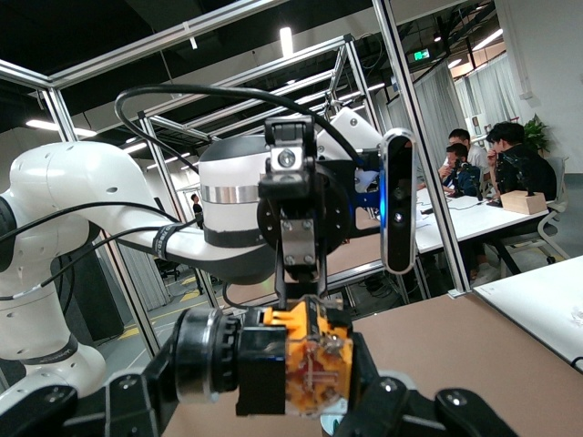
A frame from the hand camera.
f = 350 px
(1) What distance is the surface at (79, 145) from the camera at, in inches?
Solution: 17.8 in
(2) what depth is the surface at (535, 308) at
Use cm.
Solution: 102.3 cm
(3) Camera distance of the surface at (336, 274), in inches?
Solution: 77.7 in
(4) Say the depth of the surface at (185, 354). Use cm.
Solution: 12.4 cm
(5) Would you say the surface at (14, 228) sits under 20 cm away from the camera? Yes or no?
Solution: No
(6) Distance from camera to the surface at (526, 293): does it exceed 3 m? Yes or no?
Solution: No
